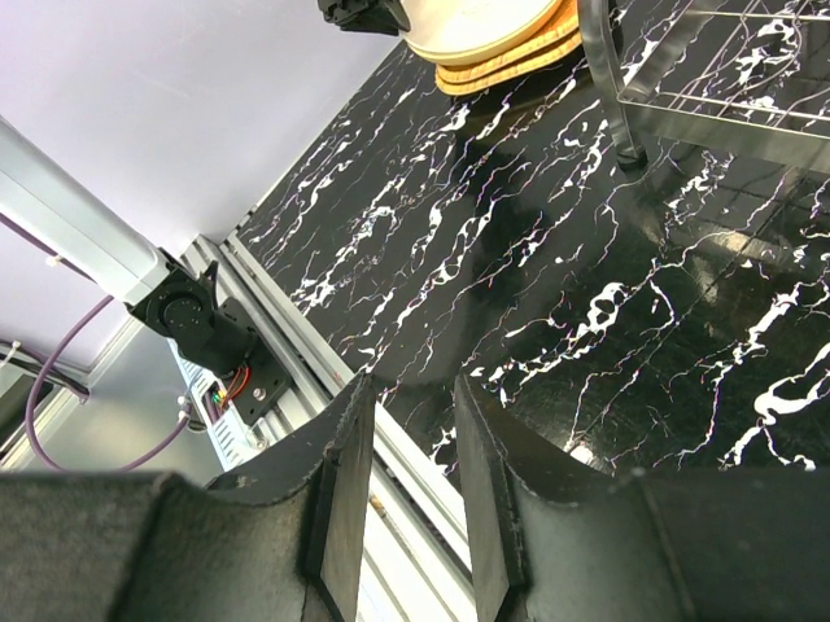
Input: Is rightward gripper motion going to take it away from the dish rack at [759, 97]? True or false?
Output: false
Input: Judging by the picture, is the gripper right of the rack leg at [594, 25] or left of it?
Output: left
